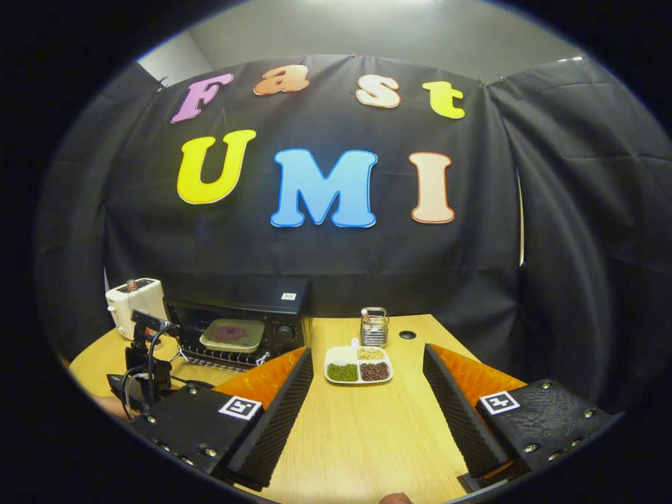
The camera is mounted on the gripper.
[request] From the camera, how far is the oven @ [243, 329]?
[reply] 488 millimeters
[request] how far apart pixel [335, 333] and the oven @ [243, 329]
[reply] 289 millimeters
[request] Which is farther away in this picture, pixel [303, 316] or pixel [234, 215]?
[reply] pixel [234, 215]
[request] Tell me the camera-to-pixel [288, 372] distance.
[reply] 109 millimeters
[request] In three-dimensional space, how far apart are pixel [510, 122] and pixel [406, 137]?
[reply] 537 millimeters
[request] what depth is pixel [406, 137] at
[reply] 674 millimeters
